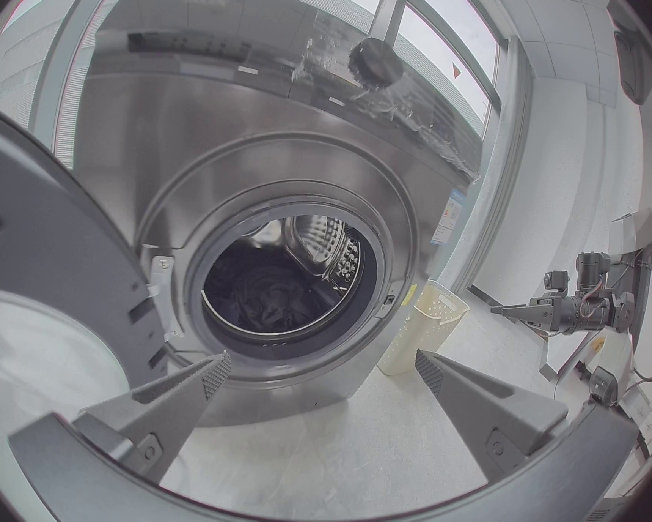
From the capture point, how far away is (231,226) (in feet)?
0.63

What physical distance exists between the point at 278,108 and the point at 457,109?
28.4 cm

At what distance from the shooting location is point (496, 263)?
1726 mm

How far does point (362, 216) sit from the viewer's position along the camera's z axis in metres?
0.26

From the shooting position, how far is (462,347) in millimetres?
1049

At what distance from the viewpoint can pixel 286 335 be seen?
1.345 ft

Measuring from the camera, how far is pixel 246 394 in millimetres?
353

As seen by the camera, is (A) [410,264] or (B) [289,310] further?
(B) [289,310]

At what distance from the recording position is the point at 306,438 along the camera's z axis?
45.0 centimetres

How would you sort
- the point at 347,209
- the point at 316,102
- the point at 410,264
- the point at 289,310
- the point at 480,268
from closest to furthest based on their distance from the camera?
the point at 316,102 → the point at 347,209 → the point at 410,264 → the point at 289,310 → the point at 480,268

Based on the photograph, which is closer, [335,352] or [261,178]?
[261,178]

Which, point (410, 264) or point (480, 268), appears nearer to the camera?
point (410, 264)

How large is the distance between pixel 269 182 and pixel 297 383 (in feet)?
1.35

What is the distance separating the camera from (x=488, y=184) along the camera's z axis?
1.34m

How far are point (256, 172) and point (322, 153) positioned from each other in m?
0.07

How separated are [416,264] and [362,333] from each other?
18.0 centimetres

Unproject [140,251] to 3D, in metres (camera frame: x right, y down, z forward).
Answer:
(-0.198, -0.009, 0.160)

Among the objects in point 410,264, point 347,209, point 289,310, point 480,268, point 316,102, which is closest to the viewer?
point 316,102

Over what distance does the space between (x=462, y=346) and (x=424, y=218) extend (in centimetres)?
120.0

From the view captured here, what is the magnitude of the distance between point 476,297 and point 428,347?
5.831 ft

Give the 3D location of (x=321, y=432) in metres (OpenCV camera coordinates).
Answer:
(-0.010, 0.516, 0.480)

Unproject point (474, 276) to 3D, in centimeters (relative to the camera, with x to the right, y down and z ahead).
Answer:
(163.3, 17.3, 187.1)

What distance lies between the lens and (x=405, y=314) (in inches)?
17.11
